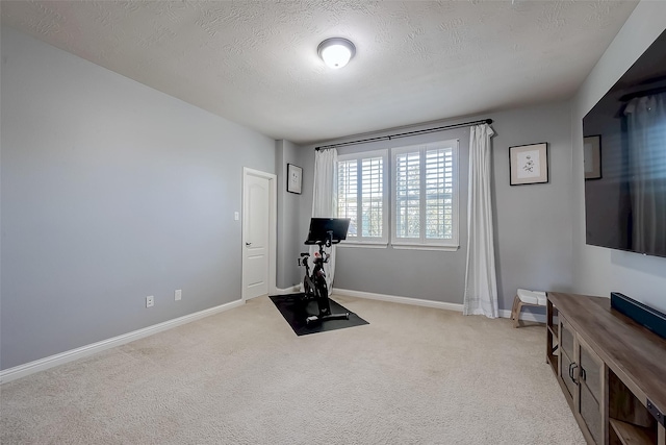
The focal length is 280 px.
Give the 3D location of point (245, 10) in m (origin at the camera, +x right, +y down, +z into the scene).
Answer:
(-0.60, -1.44, 1.88)

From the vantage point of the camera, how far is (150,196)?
117 inches

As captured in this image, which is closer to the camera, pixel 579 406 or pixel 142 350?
pixel 579 406

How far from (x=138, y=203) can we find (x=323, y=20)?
2.47m

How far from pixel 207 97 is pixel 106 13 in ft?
4.19

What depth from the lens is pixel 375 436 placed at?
1.55 m

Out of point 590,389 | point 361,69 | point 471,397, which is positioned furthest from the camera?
point 361,69

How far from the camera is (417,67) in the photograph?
2.54m

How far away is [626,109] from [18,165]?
13.8ft

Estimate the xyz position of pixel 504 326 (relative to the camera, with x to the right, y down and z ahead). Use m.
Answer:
(1.96, 1.19, 3.17)

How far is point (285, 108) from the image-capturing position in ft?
11.4

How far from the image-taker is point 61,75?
2.34 m

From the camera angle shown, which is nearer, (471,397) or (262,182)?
(471,397)

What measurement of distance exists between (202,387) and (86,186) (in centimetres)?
203

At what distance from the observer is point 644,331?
4.62 feet

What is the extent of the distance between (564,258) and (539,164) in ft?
3.77

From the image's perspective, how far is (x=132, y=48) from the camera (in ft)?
7.55

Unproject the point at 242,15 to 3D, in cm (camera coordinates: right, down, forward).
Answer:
(-62, -144, 192)

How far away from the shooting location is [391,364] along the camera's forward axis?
7.71ft

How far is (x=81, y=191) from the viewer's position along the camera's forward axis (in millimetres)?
2455

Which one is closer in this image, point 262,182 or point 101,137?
point 101,137

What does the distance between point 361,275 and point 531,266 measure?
227 cm

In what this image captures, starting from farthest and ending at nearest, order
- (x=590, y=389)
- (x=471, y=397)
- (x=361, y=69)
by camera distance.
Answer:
(x=361, y=69), (x=471, y=397), (x=590, y=389)
